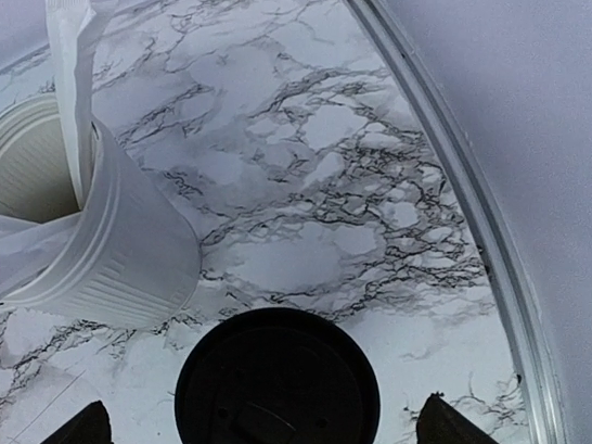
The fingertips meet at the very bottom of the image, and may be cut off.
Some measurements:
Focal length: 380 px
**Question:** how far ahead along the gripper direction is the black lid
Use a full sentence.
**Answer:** The gripper's remaining advance to be level with the black lid is 0.032 meters.

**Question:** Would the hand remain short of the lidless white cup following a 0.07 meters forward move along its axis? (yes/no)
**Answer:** Yes.

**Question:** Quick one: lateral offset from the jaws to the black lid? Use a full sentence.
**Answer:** To line the gripper up with the black lid, it needs to move 0.006 meters right.

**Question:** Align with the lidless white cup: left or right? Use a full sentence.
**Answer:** With respect to the fingers, the lidless white cup is located on the left.

